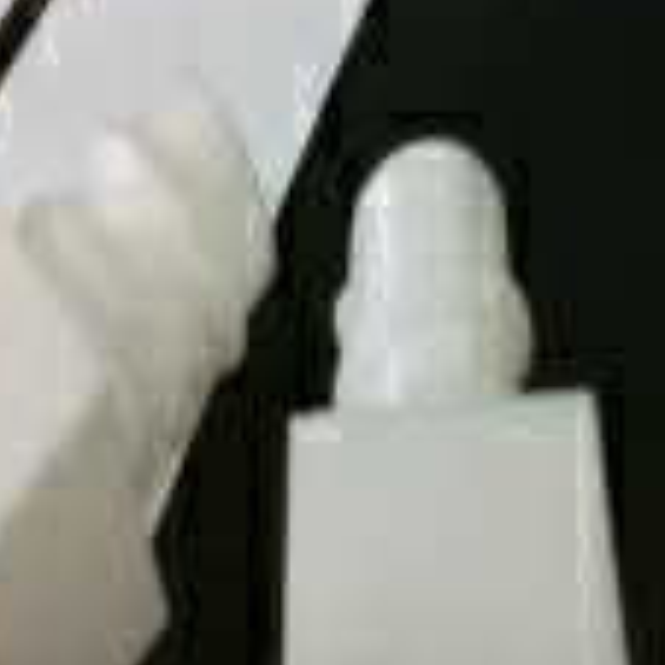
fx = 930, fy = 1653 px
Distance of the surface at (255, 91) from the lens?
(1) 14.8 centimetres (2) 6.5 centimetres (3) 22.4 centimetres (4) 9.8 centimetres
(1)

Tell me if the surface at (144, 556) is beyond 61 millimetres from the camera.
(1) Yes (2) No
(1)

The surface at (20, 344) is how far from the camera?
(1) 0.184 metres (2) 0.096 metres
(2)

